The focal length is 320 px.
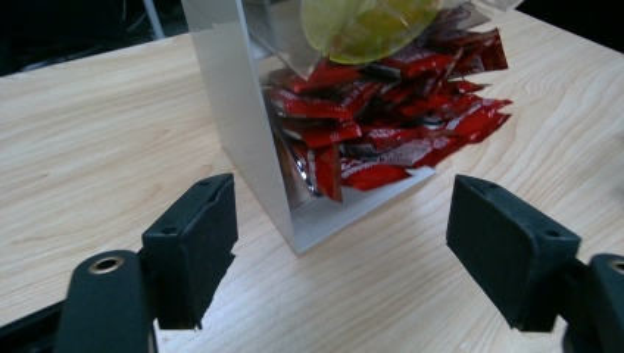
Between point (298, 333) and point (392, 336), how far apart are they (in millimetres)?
55

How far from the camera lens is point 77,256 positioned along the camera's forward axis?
21.0 centimetres

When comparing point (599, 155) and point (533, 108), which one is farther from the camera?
point (533, 108)

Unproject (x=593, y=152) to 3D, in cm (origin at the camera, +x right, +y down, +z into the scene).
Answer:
(25.5, -2.1, 28.4)

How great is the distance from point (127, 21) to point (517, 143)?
1.682 m

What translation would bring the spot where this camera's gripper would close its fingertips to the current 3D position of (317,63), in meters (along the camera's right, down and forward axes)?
(-0.008, -0.047, 0.002)

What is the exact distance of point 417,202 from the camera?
24.5 cm

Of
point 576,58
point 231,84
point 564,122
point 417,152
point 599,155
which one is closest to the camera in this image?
point 417,152

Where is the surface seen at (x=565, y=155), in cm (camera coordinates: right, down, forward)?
(22.7, -1.9, 28.0)

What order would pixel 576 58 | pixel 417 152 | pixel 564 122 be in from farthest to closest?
1. pixel 576 58
2. pixel 564 122
3. pixel 417 152

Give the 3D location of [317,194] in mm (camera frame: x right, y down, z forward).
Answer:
(3, 9, 151)

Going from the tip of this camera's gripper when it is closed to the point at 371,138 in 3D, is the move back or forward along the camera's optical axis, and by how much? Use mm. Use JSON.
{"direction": "forward", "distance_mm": 32}

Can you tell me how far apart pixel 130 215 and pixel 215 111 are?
9.9 centimetres

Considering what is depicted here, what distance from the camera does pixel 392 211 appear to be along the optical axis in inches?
9.42

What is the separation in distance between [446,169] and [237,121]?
0.177m

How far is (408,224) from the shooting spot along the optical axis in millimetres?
232

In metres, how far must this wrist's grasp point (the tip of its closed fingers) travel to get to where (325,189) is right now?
0.033

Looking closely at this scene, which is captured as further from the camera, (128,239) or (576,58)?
(576,58)

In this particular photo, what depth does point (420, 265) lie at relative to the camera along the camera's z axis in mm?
212

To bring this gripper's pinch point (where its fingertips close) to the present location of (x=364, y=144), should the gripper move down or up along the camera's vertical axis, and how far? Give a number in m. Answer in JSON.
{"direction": "up", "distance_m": 0.021}

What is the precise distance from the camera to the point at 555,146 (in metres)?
0.288

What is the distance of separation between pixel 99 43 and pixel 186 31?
449 millimetres

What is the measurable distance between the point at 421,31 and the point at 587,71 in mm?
381

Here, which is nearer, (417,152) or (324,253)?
(417,152)

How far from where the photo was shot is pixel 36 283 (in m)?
0.198

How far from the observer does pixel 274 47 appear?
130 mm

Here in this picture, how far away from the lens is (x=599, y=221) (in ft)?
0.776
